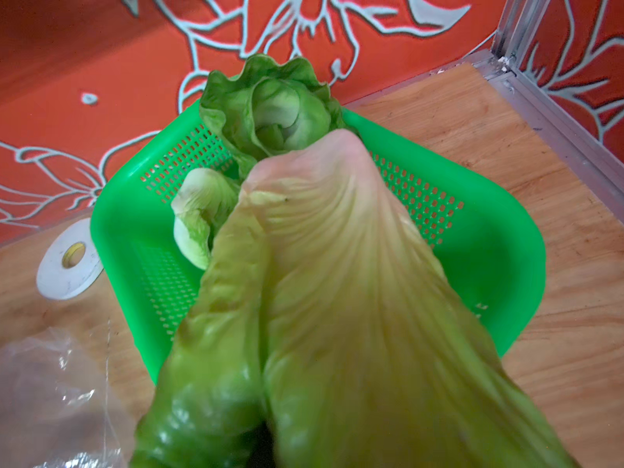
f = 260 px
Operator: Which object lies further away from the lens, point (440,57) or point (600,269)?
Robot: point (440,57)
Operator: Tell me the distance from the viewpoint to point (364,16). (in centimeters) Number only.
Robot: 33.1
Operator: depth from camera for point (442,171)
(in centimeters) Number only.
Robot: 21.2
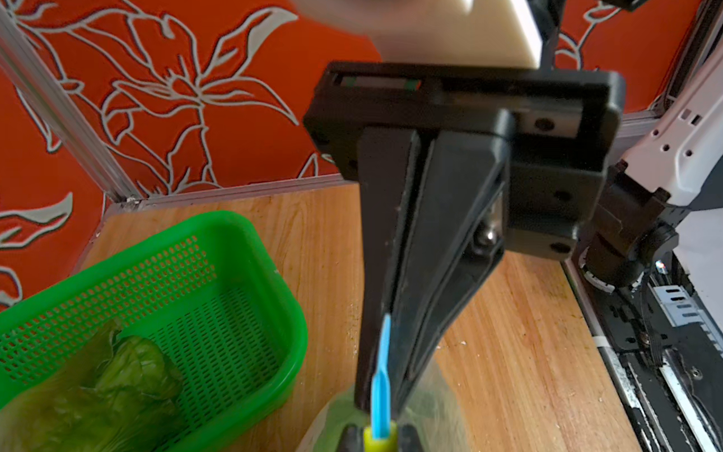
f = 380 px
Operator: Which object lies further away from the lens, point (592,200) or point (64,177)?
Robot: point (64,177)
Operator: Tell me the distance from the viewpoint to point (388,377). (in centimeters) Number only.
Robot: 10.1
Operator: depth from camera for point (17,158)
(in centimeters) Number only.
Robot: 57.7
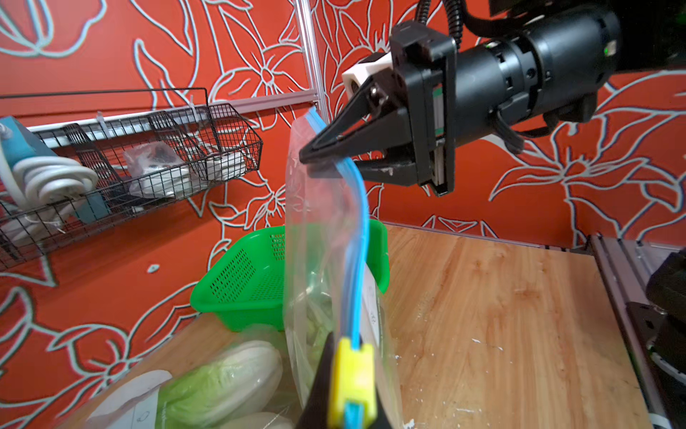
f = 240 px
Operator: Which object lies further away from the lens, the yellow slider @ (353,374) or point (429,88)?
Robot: point (429,88)
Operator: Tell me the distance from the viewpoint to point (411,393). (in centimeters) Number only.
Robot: 33.4
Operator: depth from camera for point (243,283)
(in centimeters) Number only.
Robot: 57.1
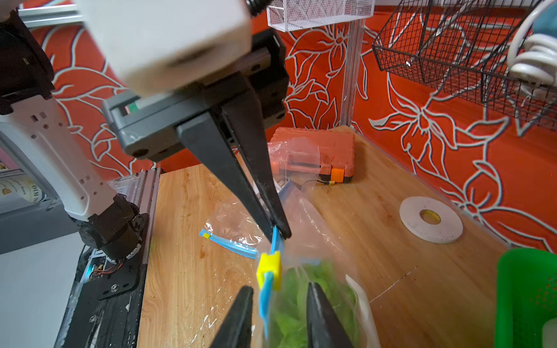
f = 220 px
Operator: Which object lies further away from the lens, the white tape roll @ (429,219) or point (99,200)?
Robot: white tape roll @ (429,219)
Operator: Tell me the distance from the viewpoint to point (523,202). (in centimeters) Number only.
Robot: 41.8
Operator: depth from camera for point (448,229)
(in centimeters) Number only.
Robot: 46.3
